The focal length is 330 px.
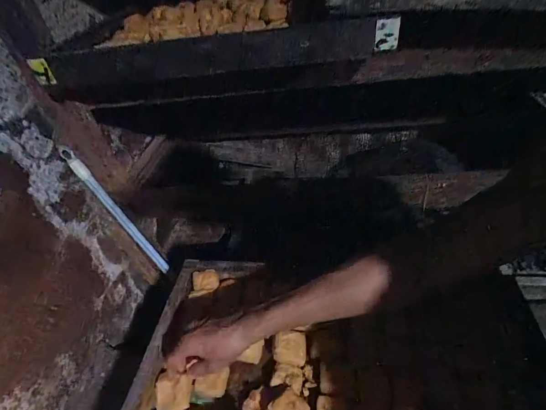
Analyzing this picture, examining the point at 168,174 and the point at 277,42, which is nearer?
the point at 277,42

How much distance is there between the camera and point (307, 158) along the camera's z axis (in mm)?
1331

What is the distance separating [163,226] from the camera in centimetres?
101.5

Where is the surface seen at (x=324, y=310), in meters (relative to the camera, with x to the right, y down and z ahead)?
(0.067, 0.137, 0.431)

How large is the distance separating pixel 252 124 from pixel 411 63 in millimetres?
680

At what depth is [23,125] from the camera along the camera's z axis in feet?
2.19

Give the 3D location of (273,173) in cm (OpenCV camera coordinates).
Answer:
(0.0, -12.9, 136.9)

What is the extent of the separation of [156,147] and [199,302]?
0.67 metres

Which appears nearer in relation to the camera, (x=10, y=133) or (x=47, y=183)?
(x=10, y=133)

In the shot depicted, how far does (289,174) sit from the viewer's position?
1.37 metres

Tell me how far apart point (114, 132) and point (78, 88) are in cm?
27.8

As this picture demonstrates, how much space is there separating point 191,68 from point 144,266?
0.62m

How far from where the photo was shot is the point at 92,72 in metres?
0.63

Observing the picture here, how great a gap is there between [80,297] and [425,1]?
2.945 feet

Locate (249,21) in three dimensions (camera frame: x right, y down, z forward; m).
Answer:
(-0.045, -0.351, 0.636)

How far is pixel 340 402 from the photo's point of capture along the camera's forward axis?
472 millimetres

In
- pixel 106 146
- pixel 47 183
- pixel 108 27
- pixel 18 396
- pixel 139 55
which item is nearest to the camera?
pixel 139 55

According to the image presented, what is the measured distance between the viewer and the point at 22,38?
632 mm

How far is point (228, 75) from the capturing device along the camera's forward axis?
58.8 centimetres

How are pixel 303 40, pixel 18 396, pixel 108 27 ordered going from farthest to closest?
pixel 108 27
pixel 18 396
pixel 303 40

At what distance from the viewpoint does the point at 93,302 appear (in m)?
0.83

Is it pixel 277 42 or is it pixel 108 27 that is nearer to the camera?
pixel 277 42

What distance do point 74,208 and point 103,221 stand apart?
0.319ft
